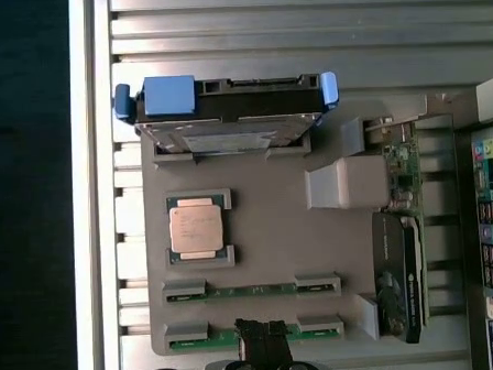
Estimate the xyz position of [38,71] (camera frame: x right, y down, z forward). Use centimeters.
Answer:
(-59.8, -32.7, 121.7)

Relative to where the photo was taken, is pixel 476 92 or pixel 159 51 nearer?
pixel 476 92

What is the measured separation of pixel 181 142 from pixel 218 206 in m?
0.085

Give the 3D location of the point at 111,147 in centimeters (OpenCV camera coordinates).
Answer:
(-12.0, -3.3, 38.2)

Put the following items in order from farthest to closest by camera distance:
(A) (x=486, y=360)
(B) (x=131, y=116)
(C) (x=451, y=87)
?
1. (C) (x=451, y=87)
2. (A) (x=486, y=360)
3. (B) (x=131, y=116)

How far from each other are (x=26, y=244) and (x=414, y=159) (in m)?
1.162

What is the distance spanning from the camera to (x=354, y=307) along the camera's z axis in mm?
376

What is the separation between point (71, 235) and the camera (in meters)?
1.196

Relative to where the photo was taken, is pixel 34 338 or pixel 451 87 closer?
pixel 451 87

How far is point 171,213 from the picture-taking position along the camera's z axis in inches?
14.17

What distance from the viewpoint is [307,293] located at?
1.168 feet

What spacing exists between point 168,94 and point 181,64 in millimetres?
176

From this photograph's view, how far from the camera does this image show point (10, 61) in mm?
1219

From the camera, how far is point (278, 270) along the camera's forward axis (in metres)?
0.375

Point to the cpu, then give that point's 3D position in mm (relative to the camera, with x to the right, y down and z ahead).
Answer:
(196, 229), at (-41, 37, 360)

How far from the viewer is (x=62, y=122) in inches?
47.65

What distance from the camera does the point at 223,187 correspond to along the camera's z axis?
376mm

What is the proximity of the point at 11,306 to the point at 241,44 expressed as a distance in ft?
3.678
